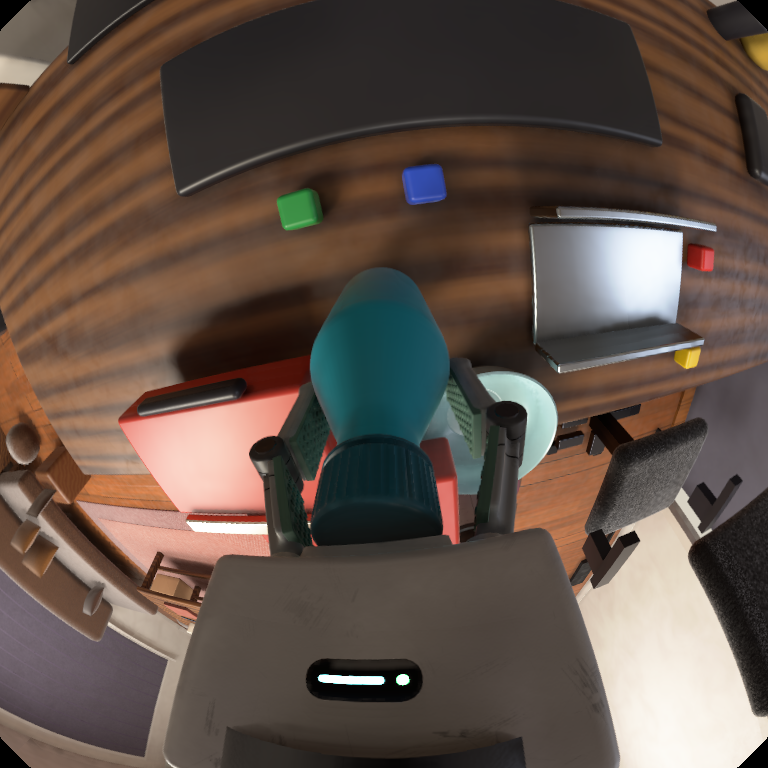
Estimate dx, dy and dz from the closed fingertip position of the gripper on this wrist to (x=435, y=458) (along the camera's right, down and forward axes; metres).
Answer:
(0.046, 0.061, 0.124)

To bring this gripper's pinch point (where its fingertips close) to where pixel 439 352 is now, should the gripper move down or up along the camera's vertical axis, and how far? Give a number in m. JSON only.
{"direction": "up", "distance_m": 0.021}

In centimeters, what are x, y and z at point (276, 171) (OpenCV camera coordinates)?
(-9.2, -18.1, 21.5)

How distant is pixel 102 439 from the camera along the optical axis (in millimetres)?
366

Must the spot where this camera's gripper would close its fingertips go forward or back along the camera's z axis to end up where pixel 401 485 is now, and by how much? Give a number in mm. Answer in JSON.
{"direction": "back", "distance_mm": 93}

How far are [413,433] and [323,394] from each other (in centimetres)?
4.1

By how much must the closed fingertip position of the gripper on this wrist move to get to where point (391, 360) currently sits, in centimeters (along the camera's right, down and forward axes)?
(0.1, -1.6, -5.1)

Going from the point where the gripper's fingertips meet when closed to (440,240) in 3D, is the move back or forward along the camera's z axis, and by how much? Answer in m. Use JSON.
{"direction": "forward", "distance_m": 0.090}

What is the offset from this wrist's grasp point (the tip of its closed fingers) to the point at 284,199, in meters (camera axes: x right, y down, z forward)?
(-0.077, -0.148, 0.045)

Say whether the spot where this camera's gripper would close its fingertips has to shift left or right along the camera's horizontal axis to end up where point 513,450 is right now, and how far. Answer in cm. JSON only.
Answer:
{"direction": "right", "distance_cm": 4.4}

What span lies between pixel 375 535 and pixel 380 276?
6.13 inches

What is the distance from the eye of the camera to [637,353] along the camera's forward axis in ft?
0.761

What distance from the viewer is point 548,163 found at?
0.206 metres

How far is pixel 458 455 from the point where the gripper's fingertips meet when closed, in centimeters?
21.4

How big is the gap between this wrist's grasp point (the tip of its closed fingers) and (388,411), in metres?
0.065

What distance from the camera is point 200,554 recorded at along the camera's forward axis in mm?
1854

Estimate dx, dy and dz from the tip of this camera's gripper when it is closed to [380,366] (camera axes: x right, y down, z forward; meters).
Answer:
(-0.002, -0.014, -0.053)

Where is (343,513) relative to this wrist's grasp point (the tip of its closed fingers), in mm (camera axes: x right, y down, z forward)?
(-10, 20, -95)

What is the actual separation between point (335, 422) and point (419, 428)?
28 mm

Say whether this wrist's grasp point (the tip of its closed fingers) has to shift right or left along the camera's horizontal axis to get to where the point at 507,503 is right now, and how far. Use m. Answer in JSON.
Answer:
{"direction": "right", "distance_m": 0.035}
